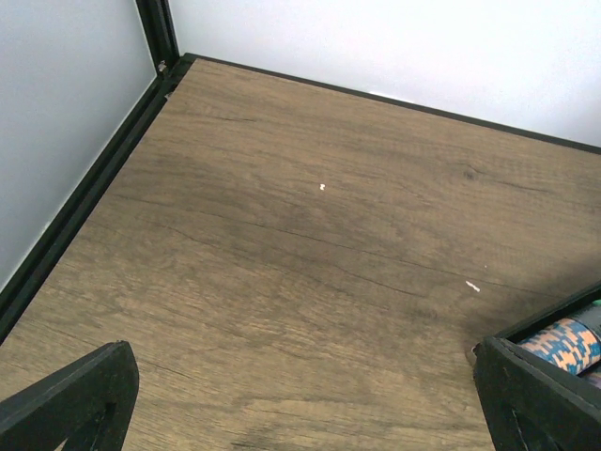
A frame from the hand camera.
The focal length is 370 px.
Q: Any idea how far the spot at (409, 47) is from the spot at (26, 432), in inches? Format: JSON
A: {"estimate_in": 19.6}
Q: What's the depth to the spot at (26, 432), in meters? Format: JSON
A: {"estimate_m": 0.060}
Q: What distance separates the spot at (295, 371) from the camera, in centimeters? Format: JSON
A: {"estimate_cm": 30.2}
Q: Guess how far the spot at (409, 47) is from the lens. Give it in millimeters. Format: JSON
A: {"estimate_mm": 448}
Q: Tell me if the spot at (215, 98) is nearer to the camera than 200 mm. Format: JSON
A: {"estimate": false}
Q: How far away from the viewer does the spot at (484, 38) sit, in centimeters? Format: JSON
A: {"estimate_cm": 41.7}
